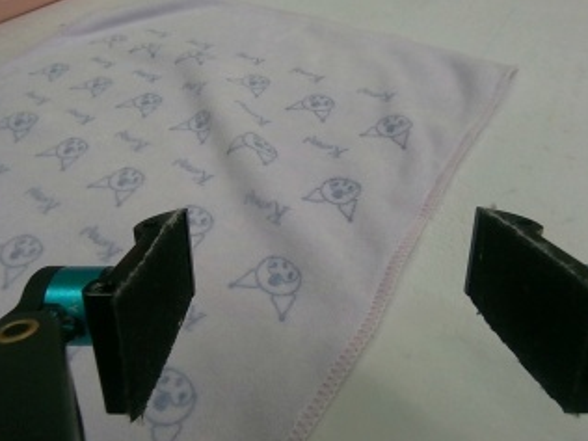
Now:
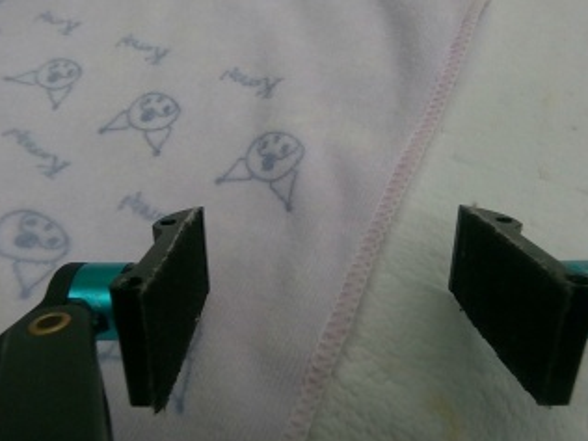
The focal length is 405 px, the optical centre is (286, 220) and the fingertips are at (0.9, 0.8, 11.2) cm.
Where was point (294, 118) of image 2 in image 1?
[405, 110]
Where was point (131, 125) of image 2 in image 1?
[304, 107]
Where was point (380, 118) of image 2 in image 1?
[453, 115]
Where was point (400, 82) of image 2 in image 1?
[465, 100]
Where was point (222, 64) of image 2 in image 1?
[357, 85]
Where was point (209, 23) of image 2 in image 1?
[347, 66]
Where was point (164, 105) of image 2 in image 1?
[325, 100]
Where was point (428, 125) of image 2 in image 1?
[480, 120]
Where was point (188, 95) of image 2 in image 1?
[338, 97]
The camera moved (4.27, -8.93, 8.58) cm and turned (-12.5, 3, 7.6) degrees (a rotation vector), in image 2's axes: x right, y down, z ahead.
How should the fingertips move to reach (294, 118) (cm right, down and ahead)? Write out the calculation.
Same point in image 1: (405, 110)
Lens distortion: small
Corrected for the turn = (405, 110) rotated by (12.5, -3, -7.6) degrees = (369, -5)
Parallax in y = -5 - 118 = -123 px
Pixels from centre = -5 - 220 = -225 px
Depth = (focal length · move down - pixels from centre · move ahead) / parallax = (405 · (-8.93) - (-225) · 8.58) / (-123) = (-3616.65 - (-1930.5)) / (-123) = -1686.15 / (-123) = 13.7 cm
Right of the camera = (x - centre x) · depth / focal length = (294 - 286) · 13.7 / 405 = 0.3 cm
Down from the camera = (y - centre y) · depth / focal length = (118 - 220) · 13.7 / 405 = -3.5 cm
From the fingertips = (right, down, depth) - fingertips = (0.3, -3.5, 13.7) - (0.9, 0.8, 11.2) = (-0.6, -4.3, 2.5) cm
Between the fingers? no
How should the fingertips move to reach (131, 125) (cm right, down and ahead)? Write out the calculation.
Same point in image 1: (304, 107)
Lens distortion: small
Corrected for the turn = (304, 107) rotated by (12.5, -3, -7.6) degrees = (261, 4)
Parallax in x = 261 - 131 = 130 px
Pixels from centre = 261 - 286 = -25 px
Depth = (focal length · move right - pixels from centre · move ahead) / parallax = (405 · 4.27 - (-25) · 8.58) / 130 = (1729.35 - (-214.5)) / 130 = 1943.85 / 130 = 15.0 cm
Right of the camera = (x - centre x) · depth / focal length = (131 - 286) · 15.0 / 405 = -5.7 cm
Down from the camera = (y - centre y) · depth / focal length = (125 - 220) · 15.0 / 405 = -3.5 cm
From the fingertips = (right, down, depth) - fingertips = (-5.7, -3.5, 15.0) - (0.9, 0.8, 11.2) = (-6.6, -4.3, 3.8) cm
Between the fingers? no
